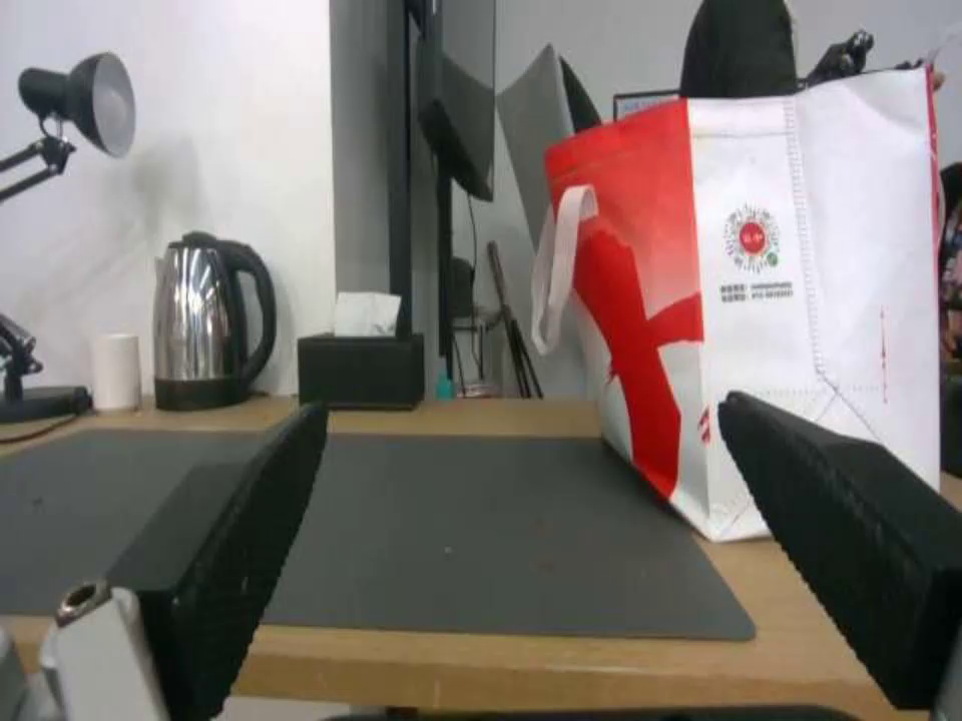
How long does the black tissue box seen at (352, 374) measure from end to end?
0.21 metres

